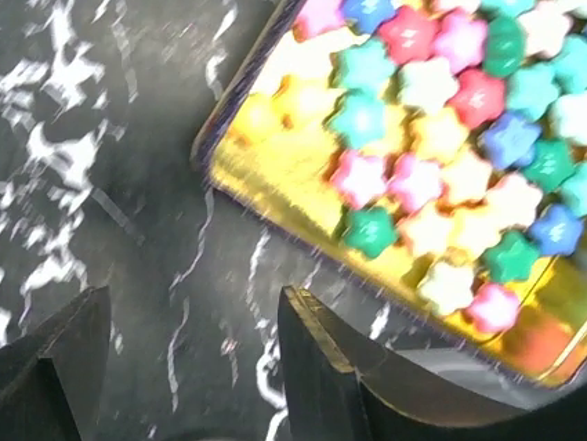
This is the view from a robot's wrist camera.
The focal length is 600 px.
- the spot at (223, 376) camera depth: 276mm
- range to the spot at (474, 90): 259mm
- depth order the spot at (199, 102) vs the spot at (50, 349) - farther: the spot at (199, 102)
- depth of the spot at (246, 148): 247mm
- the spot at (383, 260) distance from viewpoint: 273mm
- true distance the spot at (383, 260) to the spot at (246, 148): 79mm
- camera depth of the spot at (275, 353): 280mm
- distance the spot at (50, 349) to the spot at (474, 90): 213mm
